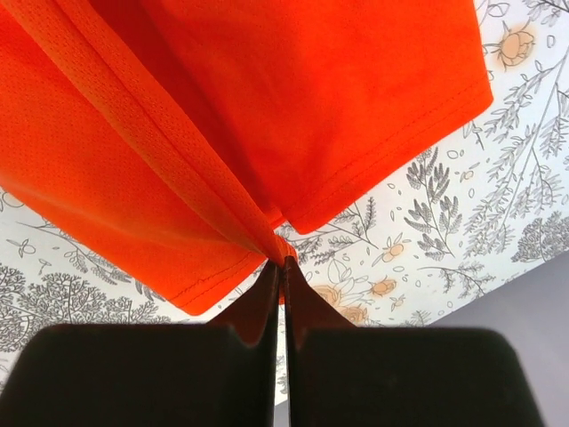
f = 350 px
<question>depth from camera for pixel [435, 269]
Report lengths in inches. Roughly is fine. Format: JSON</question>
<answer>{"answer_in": 11}</answer>
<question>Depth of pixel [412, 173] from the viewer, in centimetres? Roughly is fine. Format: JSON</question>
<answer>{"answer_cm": 21}</answer>
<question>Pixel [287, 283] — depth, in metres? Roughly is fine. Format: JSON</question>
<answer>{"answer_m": 0.11}</answer>
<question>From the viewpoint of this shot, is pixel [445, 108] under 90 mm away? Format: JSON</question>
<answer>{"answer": false}</answer>
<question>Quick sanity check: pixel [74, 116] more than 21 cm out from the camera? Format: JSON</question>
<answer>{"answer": false}</answer>
